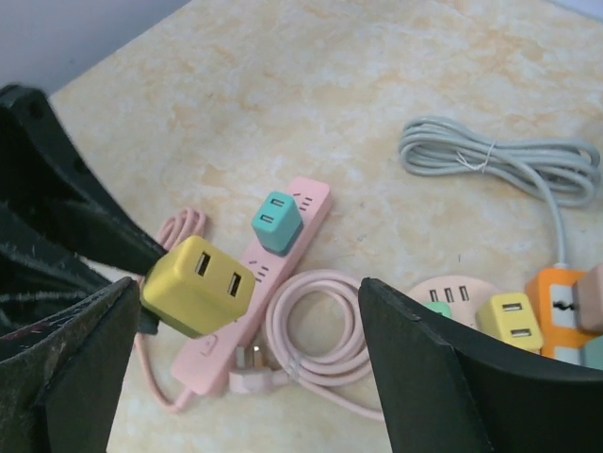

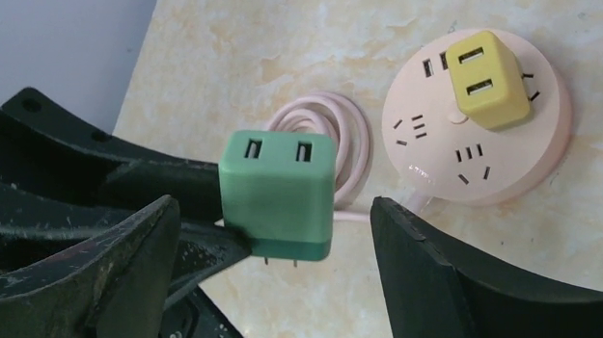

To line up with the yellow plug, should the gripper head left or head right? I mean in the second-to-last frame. left
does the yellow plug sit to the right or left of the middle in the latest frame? right
